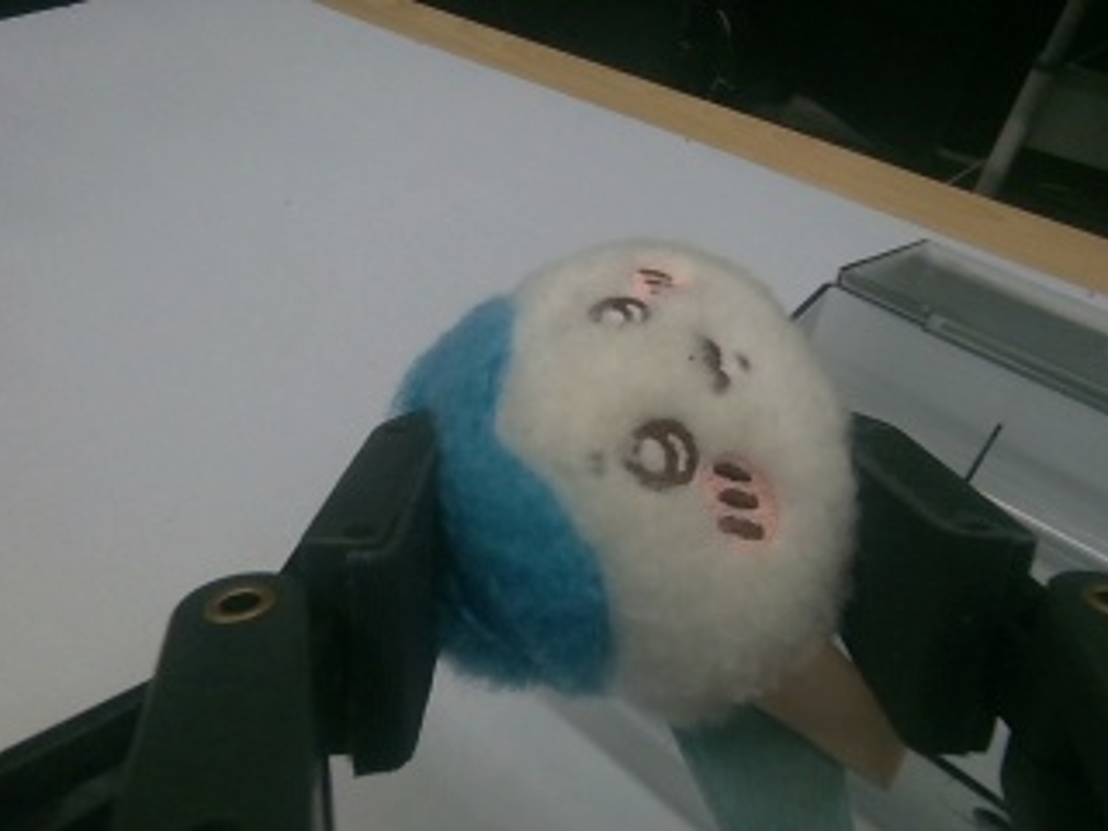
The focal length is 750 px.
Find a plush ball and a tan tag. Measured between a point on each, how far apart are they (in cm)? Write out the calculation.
Plush ball: at (642, 476), depth ≈ 6.6 cm
Tan tag: at (836, 708), depth ≈ 7.4 cm
Offset across the image ≈ 3.1 cm
Depth offset = 7.4 − 6.6 = 0.8 cm
Total distance = √(offset across the image² + depth offset²) = √(3.1² + 0.8²) = 3.2 cm
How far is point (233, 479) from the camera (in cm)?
21.8
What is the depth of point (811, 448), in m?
0.070
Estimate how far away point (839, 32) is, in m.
1.825
